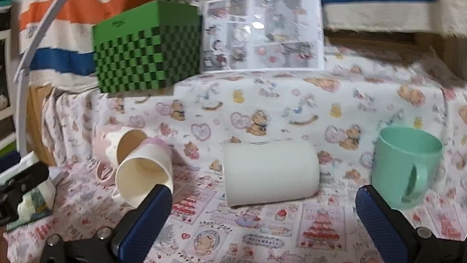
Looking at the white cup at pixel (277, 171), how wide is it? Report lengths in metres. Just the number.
0.07
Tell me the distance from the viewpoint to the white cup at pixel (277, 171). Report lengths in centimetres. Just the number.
24
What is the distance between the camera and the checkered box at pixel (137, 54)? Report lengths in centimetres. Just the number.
28
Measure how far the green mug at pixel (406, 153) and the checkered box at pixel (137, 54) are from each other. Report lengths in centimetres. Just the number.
38
